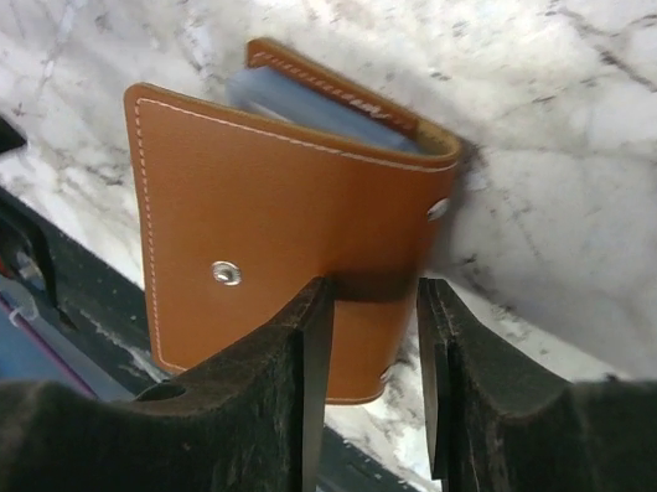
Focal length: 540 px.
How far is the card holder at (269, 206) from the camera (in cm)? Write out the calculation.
Actual size ~ 7.9 cm
Opposite edges: (137, 189), (431, 247)
Size in the image = sqrt((431 - 137)**2 + (247 - 189)**2) = 300 px
Depth = focal length * actual size / size in the image = 540 * 7.9 / 300 = 14.2 cm
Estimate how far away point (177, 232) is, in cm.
14.7
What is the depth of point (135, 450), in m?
0.042
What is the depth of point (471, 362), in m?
0.085
